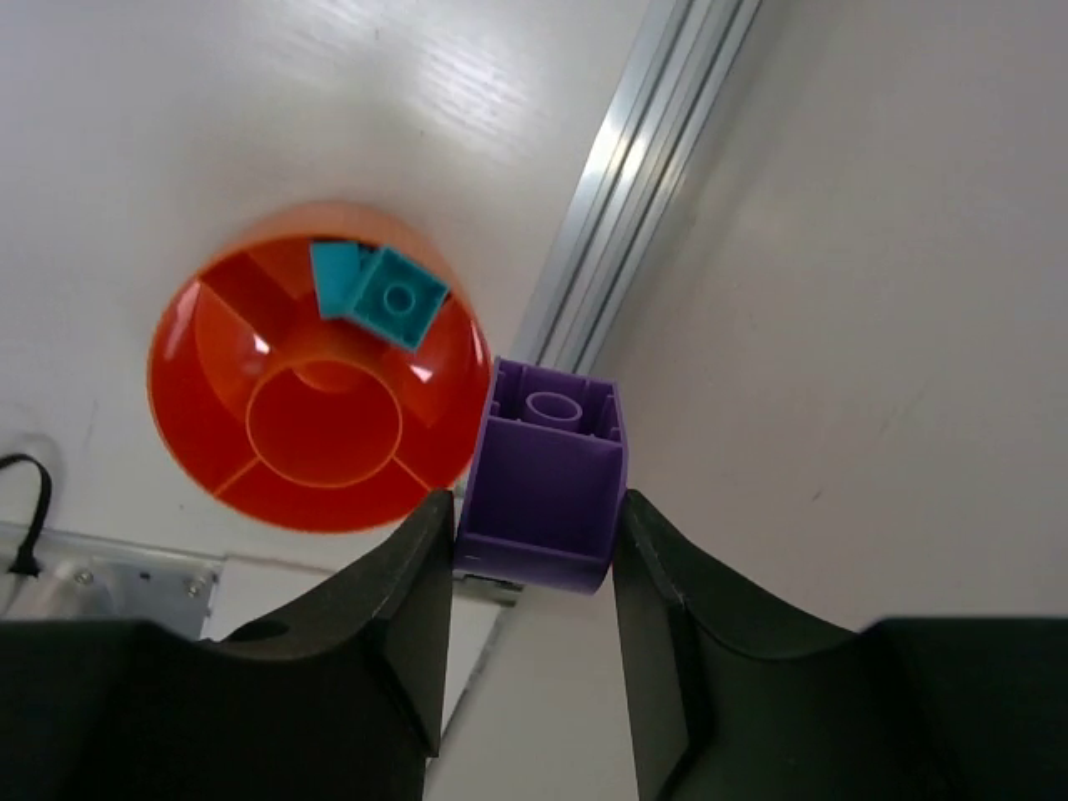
**Depth estimate for the purple lego located at (546, 483), please. In cm, please.**
approximately 14.2 centimeters

**How broad is the purple lego located at (546, 483) (cm)?**
approximately 3.2 centimeters

